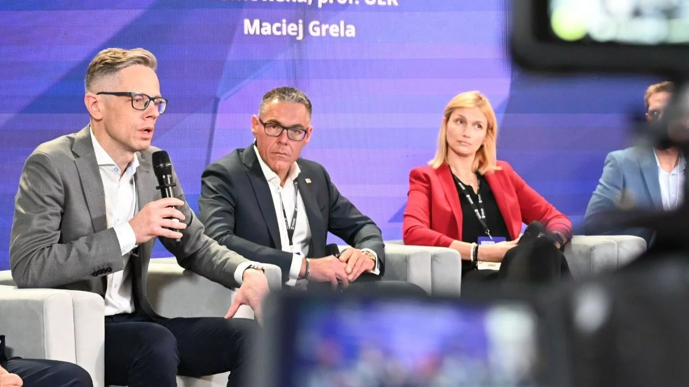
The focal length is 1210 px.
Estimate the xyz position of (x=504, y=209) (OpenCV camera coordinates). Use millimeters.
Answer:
(607, 59, 4551)

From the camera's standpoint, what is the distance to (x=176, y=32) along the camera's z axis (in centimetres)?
488

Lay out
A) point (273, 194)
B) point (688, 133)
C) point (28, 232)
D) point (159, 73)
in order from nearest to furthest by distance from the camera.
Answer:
point (688, 133), point (28, 232), point (273, 194), point (159, 73)

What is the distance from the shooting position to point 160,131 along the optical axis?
193 inches

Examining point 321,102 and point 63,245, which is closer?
point 63,245

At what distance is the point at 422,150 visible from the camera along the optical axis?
17.4ft

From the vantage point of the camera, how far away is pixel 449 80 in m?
5.31

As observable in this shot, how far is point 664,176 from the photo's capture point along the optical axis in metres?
4.63

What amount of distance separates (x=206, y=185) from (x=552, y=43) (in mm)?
3279

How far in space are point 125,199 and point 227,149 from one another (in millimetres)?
1602

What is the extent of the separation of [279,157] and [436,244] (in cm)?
73

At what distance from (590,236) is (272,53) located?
151 cm

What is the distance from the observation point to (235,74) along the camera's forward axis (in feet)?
16.4

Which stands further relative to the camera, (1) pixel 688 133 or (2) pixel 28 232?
(2) pixel 28 232

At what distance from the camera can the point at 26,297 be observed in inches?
118

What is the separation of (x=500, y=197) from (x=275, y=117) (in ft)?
3.43

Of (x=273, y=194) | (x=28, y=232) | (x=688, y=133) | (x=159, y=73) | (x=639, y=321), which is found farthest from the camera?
(x=159, y=73)

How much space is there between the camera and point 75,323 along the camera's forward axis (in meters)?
3.10

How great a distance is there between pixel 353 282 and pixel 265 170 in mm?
485

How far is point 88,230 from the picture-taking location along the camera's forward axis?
10.9 feet

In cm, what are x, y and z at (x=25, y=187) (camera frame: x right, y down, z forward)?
(-84, -1, 325)

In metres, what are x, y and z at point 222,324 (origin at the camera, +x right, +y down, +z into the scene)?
(-0.34, 0.37, 3.36)

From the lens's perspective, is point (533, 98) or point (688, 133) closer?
point (688, 133)
